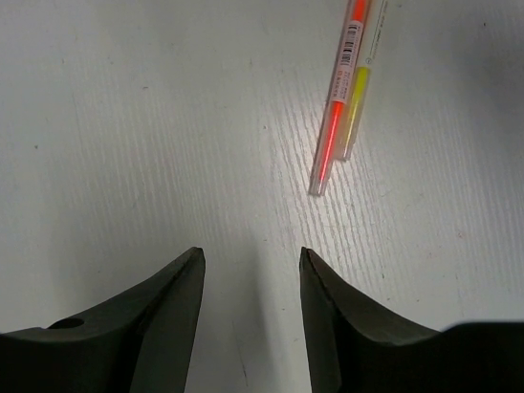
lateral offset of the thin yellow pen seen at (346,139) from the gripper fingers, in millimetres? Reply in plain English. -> The side offset from the fingertips to the thin yellow pen seen at (346,139) works out to 51 millimetres right.
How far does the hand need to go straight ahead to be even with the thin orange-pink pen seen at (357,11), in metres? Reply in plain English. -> Projected onto the approach axis, the distance from the fingertips to the thin orange-pink pen seen at (357,11) comes to 0.150 metres.
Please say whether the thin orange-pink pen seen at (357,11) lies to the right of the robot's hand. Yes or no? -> yes
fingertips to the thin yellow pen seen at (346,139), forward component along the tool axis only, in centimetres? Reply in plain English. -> The remaining forward travel before the fingers are even with the thin yellow pen seen at (346,139) is 8.8 centimetres.
